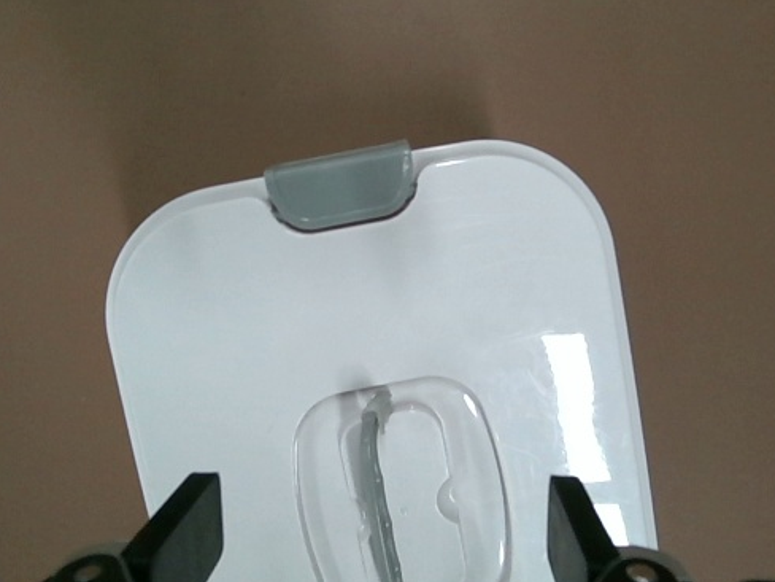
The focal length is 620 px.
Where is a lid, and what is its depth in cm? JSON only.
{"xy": [383, 372], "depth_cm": 28.4}
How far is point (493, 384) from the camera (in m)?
0.288
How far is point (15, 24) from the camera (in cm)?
40.1
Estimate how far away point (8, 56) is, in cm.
40.2
